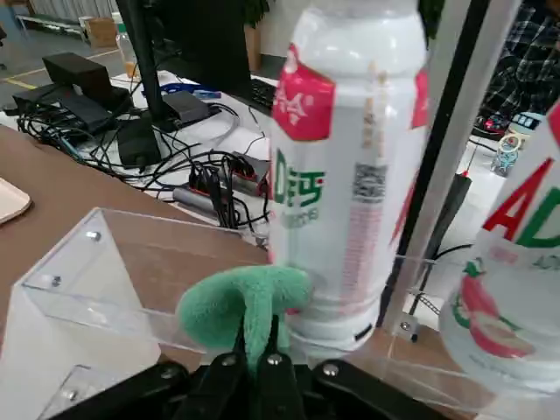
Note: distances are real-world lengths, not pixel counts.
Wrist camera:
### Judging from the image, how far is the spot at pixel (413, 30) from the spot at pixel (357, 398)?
~0.107 m

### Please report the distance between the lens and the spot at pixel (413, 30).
~0.102 m

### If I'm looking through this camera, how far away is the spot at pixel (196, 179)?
~0.601 m

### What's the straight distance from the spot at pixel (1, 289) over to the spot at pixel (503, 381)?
~0.576 m

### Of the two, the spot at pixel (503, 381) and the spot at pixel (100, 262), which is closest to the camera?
The spot at pixel (503, 381)

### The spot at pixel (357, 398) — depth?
~0.088 m

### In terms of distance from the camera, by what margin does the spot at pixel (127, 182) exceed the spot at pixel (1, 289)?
~0.210 m

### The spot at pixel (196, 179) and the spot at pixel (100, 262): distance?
~0.356 m

